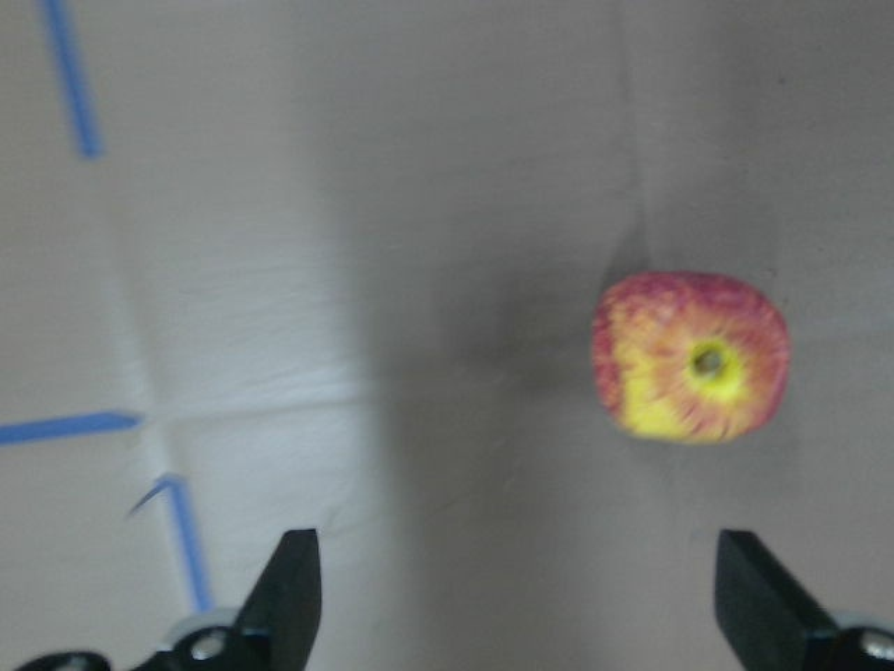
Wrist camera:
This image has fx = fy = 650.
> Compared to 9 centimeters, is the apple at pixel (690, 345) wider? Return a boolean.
false
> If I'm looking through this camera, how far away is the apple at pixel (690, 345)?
about 220 millimeters
